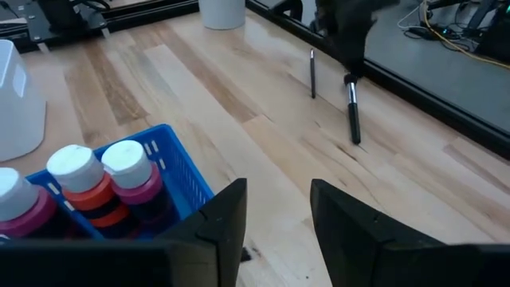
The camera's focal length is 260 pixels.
Q: Which way is the black frame rail located at (x=414, y=88), left or right of the gripper jaws?
A: right
Q: Let me know the depth of the black frame rail located at (x=414, y=88).
A: approximately 36.8 centimeters
Q: The gripper needs to line up with the thinner brush located at (x=312, y=72); what side-to-side move does that take?
A: right 8.2 centimeters
Q: Looking at this photo, what's the depth of the thinner brush located at (x=312, y=72)?
A: approximately 42.1 centimeters
